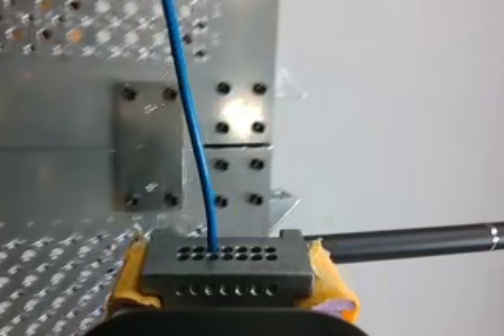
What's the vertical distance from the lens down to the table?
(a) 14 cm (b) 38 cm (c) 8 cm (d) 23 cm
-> b
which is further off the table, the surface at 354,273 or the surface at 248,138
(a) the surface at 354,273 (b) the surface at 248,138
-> b
